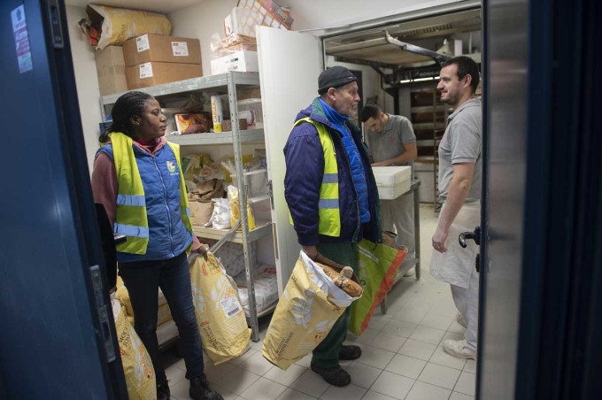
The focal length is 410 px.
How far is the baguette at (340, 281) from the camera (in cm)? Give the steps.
Edge pixels: (320, 262), (356, 298)
Actual size ≈ 23.8 cm
Apparent size = √((356 - 320)² + (298 - 262)²) = 51 px
Depth = focal length · actual size / apparent size = 410 · 23.8 / 51 = 191.3 cm
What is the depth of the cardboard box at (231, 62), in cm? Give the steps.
Edge pixels: (210, 63), (258, 61)
Actual size ≈ 31.7 cm
Apparent size = √((258 - 210)² + (63 - 61)²) = 48 px
Depth = focal length · actual size / apparent size = 410 · 31.7 / 48 = 270.8 cm
